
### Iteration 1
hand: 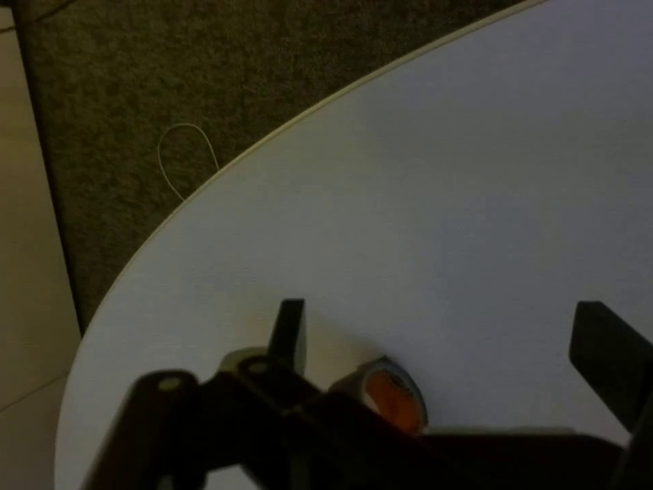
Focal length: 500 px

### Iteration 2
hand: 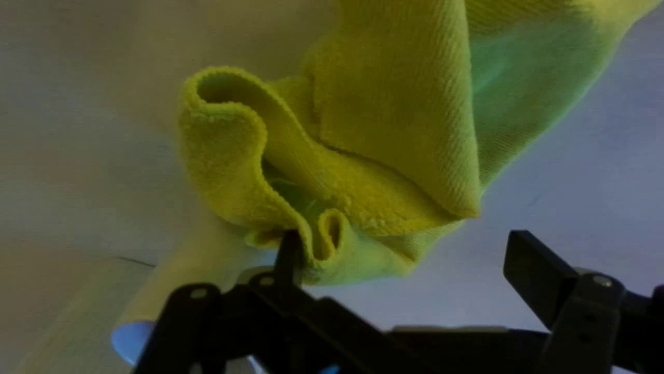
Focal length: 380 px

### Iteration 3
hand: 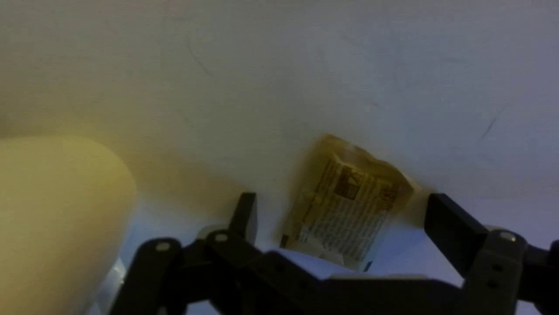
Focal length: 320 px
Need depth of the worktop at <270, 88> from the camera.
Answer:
The worktop at <270, 88> sits 5.6 inches from the camera.
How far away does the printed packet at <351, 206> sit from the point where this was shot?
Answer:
The estimated depth of the printed packet at <351, 206> from the camera is 6.1 inches.
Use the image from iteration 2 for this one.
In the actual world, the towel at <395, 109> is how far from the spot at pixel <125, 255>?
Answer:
As the crow flies, the towel at <395, 109> to the spot at pixel <125, 255> is 11.3 inches.
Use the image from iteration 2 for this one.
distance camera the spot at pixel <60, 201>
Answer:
The spot at pixel <60, 201> appears at a camera distance of 11.9 inches.
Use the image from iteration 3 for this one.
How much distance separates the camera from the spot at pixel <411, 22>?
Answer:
The distance from the camera to the spot at pixel <411, 22> is 5.4 inches.
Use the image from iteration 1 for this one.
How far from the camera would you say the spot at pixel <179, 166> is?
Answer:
The spot at pixel <179, 166> lies at roughly 54.7 inches from the camera.
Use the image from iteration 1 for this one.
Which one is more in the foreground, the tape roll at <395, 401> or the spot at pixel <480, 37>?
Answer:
When the tape roll at <395, 401> and the spot at pixel <480, 37> are compared by distance to the camera, the closer is the spot at pixel <480, 37>.
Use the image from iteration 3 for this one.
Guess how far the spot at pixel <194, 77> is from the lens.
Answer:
The spot at pixel <194, 77> is at a depth of 5.5 inches.
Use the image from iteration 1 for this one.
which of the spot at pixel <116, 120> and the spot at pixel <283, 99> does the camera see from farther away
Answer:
Of the spot at pixel <116, 120> and the spot at pixel <283, 99>, the one farther from the camera is the spot at pixel <116, 120>.
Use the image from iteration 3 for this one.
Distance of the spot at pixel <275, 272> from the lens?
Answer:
Relative to the camera, the spot at pixel <275, 272> sits at a depth of 3.5 inches.
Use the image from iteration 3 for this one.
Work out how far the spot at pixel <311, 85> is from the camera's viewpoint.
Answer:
From the lens, the spot at pixel <311, 85> is about 5.6 inches away.
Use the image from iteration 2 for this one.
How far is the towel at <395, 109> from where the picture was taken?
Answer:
The towel at <395, 109> is at a depth of 6.3 inches.
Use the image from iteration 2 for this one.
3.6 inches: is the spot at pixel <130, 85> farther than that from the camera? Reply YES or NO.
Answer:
YES.
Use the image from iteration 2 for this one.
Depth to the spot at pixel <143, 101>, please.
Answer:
The spot at pixel <143, 101> lies at roughly 9.0 inches from the camera.
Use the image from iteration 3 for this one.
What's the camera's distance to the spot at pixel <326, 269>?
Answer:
The spot at pixel <326, 269> has a depth from the camera of 6.7 inches.
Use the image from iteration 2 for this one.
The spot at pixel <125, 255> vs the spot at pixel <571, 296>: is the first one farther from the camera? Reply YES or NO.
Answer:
YES.
